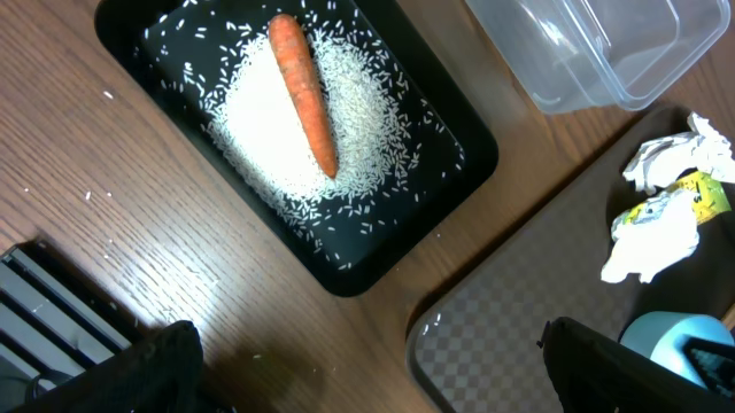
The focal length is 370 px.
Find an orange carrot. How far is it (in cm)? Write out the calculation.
Location: (289, 46)
Edge pixels: (293, 101), (321, 91)
Apparent size = √((321 - 293)² + (101 - 91)²) = 30 px
Physical size ≈ 2.3 cm
Depth = focal length · physical size / apparent size = 370 · 2.3 / 30 = 28.4 cm
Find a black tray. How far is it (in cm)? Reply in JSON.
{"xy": [461, 145], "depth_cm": 34.4}
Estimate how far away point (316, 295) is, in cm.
32.4
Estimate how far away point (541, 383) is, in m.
0.382
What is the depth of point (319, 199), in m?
0.317
